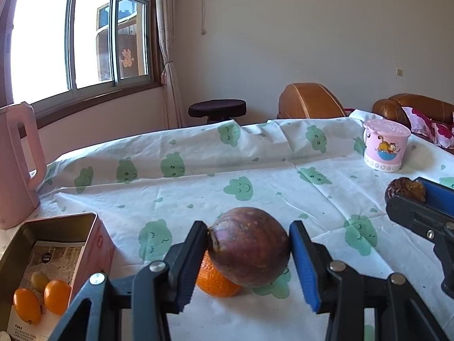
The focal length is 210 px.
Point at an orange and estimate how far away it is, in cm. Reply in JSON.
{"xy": [210, 281], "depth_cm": 14.9}
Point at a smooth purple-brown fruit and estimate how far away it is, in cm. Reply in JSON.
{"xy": [249, 248], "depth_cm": 9.9}
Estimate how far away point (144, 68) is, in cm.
185.3
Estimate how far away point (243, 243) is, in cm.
10.0
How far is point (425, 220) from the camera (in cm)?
8.6
